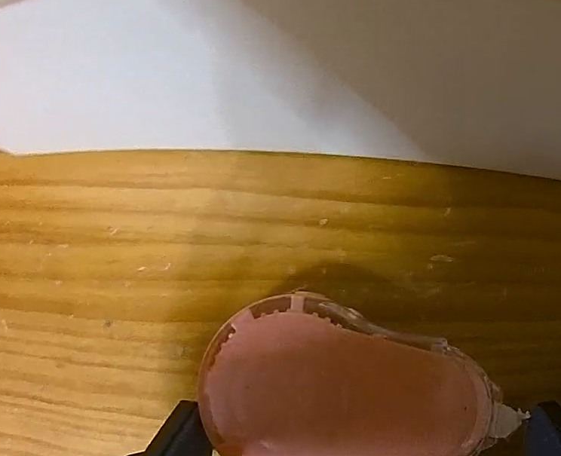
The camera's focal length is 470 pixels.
Q1. What depth would a depth sensor at the camera report for the spot at pixel (334, 79)?
1: 3.4 inches 2: 1.6 inches
A1. 1: 3.4 inches

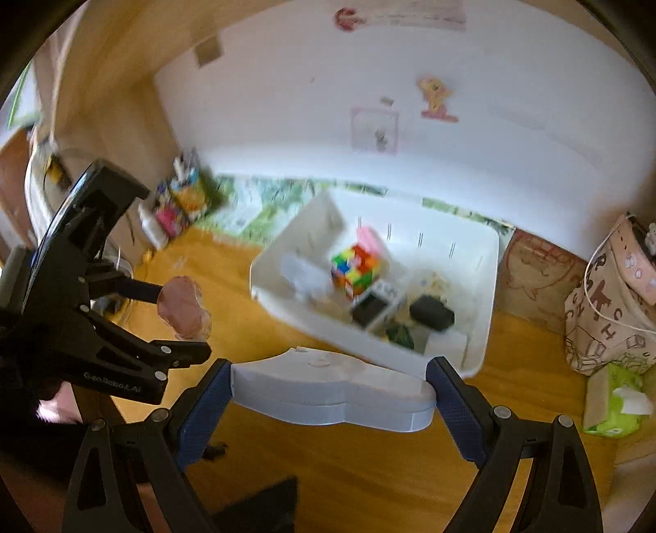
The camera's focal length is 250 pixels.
Q2. What depth would a depth sensor at the camera report for the spot at pixel (390, 197)?
1: 10.0 inches 2: 23.8 inches 3: 36.6 inches 4: 15.4 inches
A2. 4: 15.4 inches

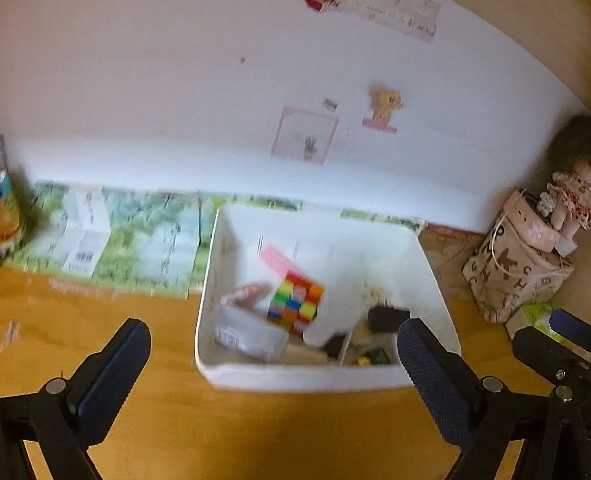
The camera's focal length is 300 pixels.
Q3. What depth would a depth sensor at the camera report for the colourful puzzle cube at (295, 305)?
1: 14.1 inches 2: 9.6 inches
A3. 1: 14.1 inches

